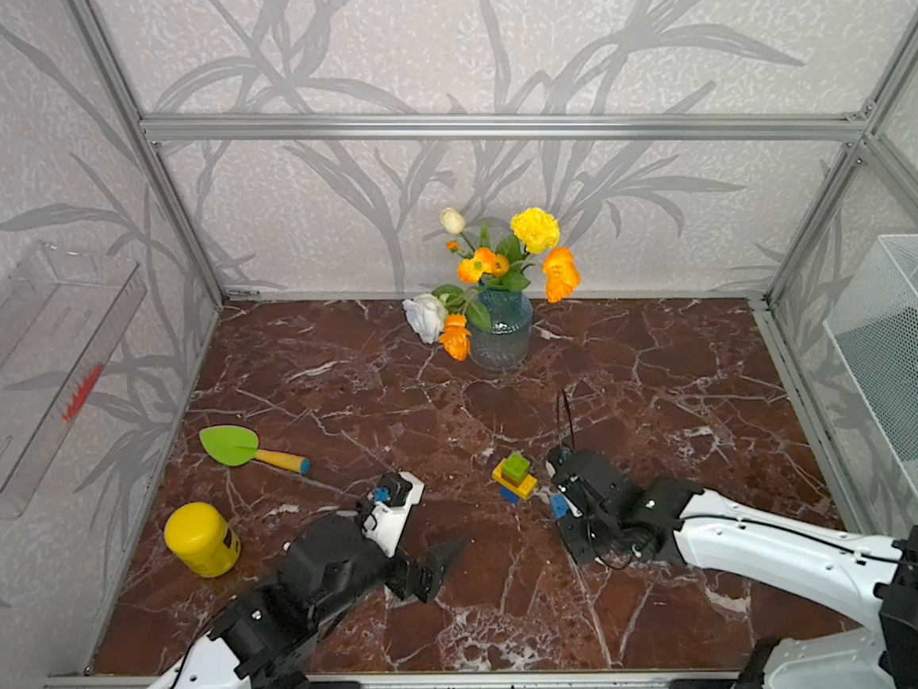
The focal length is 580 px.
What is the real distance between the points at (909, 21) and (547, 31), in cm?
52.7
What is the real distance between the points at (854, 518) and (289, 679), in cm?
88.3
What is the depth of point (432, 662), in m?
0.793
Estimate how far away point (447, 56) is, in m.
0.901
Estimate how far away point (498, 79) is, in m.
0.927
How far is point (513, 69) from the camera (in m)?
0.915
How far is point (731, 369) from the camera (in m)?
1.121
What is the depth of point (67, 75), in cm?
82.0
